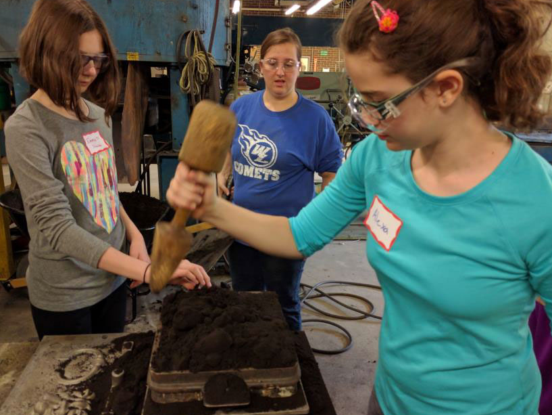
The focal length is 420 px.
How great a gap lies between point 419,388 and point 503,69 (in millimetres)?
600

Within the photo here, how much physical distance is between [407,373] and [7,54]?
2.93m

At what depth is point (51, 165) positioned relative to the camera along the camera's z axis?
118 cm

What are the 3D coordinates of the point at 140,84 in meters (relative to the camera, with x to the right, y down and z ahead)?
(-0.91, -0.82, 2.78)

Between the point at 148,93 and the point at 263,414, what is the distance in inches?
101

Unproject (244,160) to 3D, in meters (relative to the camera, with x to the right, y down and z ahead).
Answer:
(-0.16, -0.23, 2.03)

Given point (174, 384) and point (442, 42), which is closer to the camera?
point (442, 42)

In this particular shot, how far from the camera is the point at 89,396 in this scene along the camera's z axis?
3.39ft

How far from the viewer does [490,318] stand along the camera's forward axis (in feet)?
2.41

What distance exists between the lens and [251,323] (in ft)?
3.33

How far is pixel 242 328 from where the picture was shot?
3.21 feet

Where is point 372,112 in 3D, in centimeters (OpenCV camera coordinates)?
(17, -17, 75)

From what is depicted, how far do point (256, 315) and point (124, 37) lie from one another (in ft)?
7.31

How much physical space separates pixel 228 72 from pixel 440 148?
9.97 feet

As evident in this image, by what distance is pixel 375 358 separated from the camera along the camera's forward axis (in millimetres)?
2451

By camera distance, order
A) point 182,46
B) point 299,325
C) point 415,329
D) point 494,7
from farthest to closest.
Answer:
point 182,46
point 299,325
point 415,329
point 494,7

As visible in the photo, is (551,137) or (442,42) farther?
(551,137)

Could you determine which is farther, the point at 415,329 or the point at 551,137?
the point at 551,137

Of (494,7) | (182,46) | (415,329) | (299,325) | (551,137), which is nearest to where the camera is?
(494,7)

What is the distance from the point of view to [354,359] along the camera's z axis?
8.04ft

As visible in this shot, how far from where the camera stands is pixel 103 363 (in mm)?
1146

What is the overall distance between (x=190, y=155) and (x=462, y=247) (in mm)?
526

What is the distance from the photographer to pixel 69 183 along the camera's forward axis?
122cm
